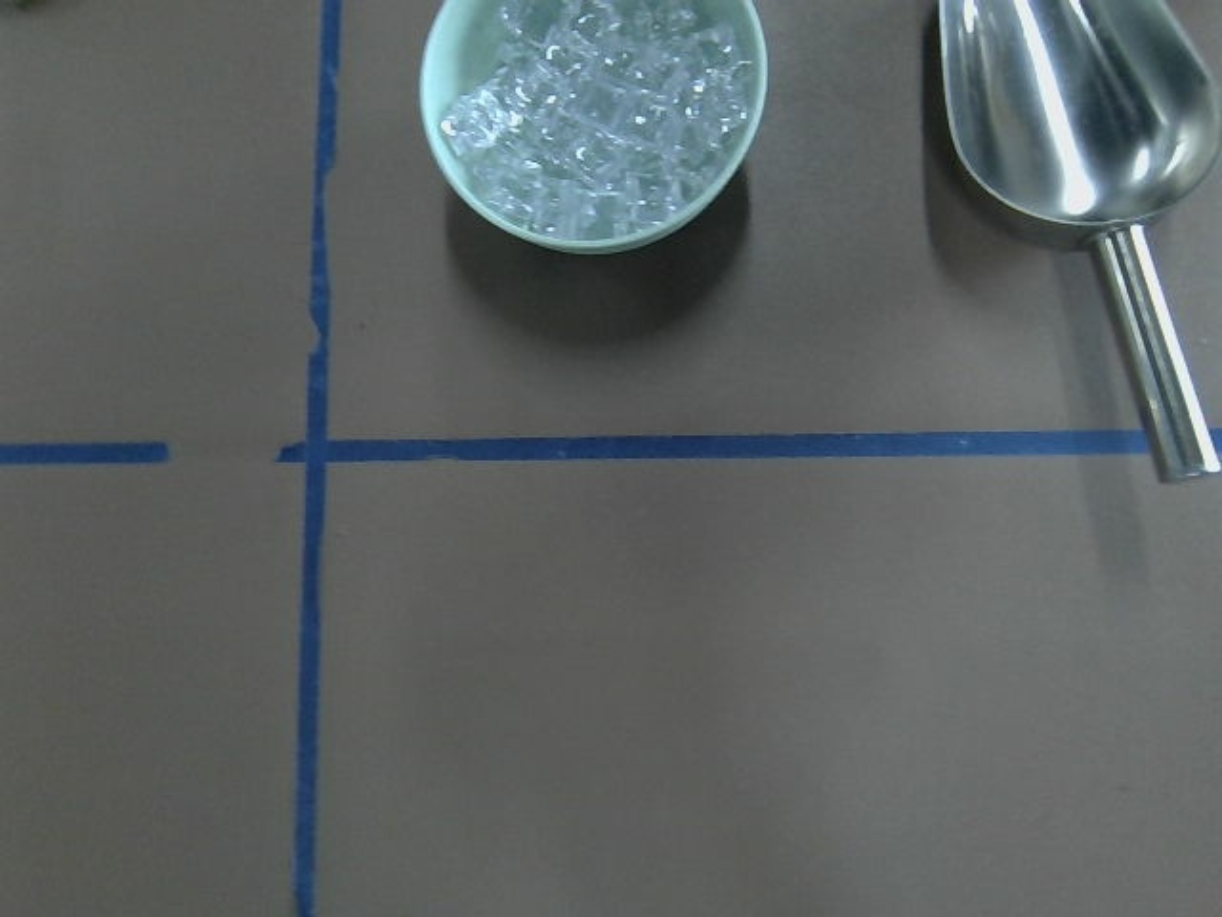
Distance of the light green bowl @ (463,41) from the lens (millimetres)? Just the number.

368

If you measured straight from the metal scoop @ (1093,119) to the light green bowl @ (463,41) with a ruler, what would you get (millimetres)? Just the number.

257

